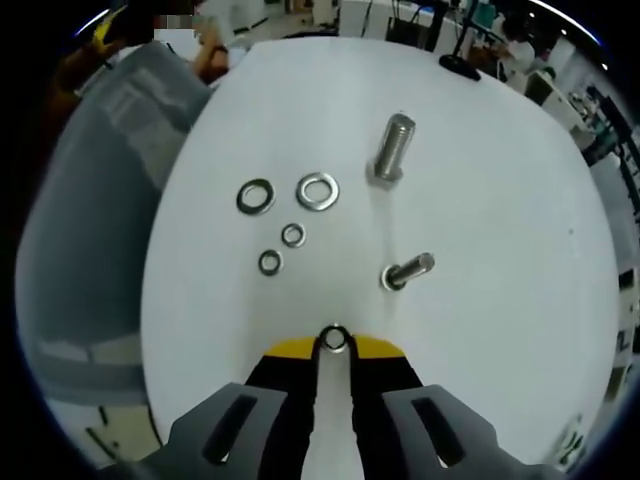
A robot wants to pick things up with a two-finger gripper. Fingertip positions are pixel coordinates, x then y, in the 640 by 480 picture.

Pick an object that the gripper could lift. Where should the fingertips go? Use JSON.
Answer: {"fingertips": [[380, 125], [405, 177]]}

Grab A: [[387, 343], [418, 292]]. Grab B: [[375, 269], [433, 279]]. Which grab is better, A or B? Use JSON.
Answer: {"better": "B", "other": "finger_hits_object"}

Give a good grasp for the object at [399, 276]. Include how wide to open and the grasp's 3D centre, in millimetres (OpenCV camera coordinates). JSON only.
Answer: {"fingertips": [[386, 247], [424, 297]], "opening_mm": 40, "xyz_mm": [48, 18, 124]}

